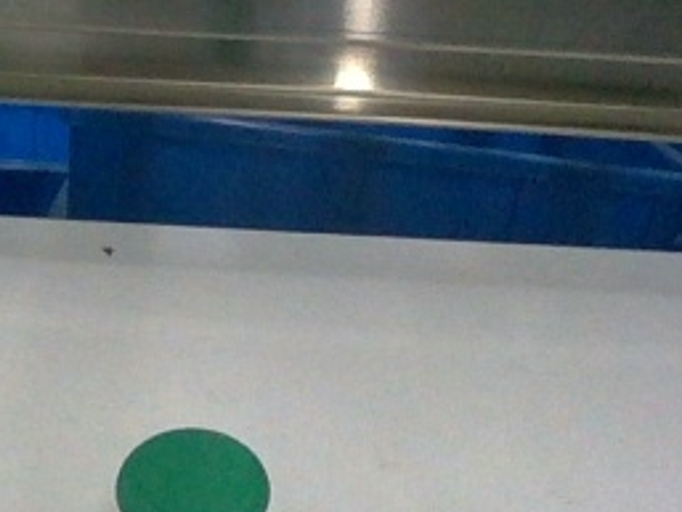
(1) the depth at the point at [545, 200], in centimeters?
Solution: Maybe 78.8 cm.
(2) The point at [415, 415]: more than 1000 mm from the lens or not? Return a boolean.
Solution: False
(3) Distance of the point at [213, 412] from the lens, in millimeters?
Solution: Somewhere near 389 mm.
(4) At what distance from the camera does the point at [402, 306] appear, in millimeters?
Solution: The camera is 457 mm from the point at [402, 306].
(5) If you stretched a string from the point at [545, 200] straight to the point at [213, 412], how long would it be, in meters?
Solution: It's about 0.453 m.
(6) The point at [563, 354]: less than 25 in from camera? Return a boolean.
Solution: True
